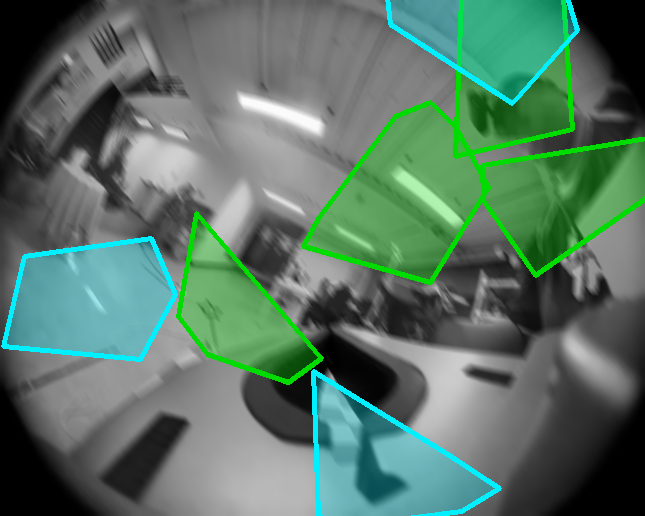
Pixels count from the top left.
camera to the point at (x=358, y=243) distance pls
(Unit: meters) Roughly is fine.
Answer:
around 4.7 m
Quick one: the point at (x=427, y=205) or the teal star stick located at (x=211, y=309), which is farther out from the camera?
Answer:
the point at (x=427, y=205)
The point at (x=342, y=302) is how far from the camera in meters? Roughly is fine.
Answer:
around 3.3 m
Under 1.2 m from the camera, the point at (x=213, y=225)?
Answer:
nope
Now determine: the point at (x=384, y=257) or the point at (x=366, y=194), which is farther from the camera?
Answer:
the point at (x=384, y=257)
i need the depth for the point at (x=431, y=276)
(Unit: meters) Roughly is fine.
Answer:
around 3.2 m
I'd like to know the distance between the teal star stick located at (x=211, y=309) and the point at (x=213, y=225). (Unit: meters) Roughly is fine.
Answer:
around 2.1 m
